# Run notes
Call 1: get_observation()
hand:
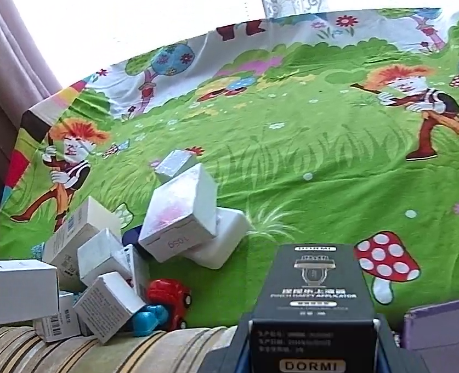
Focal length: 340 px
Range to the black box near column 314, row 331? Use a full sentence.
The camera is separated from the black box near column 314, row 331 by 88 mm.
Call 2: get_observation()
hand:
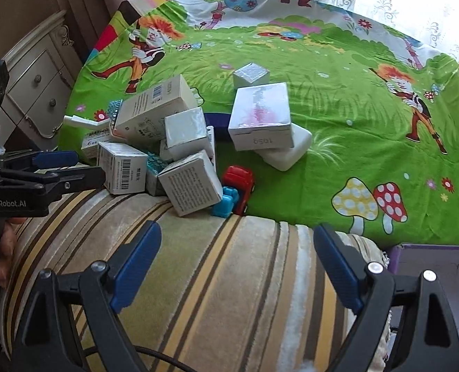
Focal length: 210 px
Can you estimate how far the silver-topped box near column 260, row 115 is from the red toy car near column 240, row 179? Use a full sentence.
The distance of the red toy car near column 240, row 179 from the silver-topped box near column 260, row 115 is about 71 mm.
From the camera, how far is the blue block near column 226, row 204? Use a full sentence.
In camera coordinates, the blue block near column 226, row 204 has a depth of 189 mm.
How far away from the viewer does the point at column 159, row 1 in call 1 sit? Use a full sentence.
The depth at the point at column 159, row 1 in call 1 is 743 mm.
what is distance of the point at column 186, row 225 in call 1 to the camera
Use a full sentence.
Looking through the camera, the point at column 186, row 225 in call 1 is about 295 mm away.
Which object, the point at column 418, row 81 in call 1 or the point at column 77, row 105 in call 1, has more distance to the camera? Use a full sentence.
Ranking the point at column 418, row 81 in call 1 and the point at column 77, row 105 in call 1 by depth, the farther comes out as the point at column 77, row 105 in call 1.
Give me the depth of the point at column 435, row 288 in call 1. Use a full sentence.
Seen from the camera, the point at column 435, row 288 in call 1 lies at a depth of 224 mm.
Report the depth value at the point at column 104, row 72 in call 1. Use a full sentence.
From where the picture was taken, the point at column 104, row 72 in call 1 is about 761 mm away.
